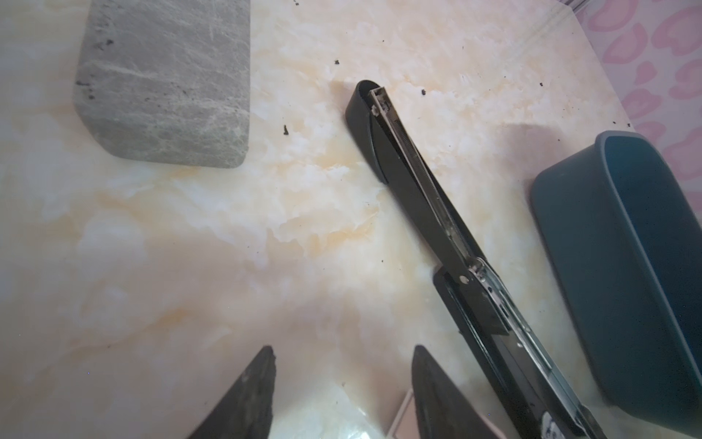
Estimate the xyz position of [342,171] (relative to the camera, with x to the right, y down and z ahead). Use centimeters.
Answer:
(0.1, -3.2, 17.6)

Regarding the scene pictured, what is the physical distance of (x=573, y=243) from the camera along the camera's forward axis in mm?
220

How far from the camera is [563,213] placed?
0.735ft

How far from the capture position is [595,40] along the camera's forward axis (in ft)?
1.747

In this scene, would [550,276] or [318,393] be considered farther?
[550,276]

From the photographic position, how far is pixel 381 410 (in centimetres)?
14.2

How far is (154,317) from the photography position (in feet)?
0.370

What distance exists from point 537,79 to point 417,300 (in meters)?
0.378

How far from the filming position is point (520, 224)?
0.243m

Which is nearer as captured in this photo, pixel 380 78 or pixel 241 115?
pixel 241 115

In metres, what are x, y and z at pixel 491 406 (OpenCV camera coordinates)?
(0.105, 0.122, 0.172)

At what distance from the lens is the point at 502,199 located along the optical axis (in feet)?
0.794

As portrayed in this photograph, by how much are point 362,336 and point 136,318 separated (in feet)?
0.374

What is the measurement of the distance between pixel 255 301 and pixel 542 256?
0.269m

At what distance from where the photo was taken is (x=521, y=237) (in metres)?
0.238

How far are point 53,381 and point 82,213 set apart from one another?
6.4 centimetres

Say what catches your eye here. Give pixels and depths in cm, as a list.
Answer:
- long black stapler (418, 182): 16.4 cm
- blue tray (608, 266): 19.8 cm
- grey speckled block (163, 76): 10.9 cm

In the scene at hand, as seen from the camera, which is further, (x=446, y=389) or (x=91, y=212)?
(x=91, y=212)
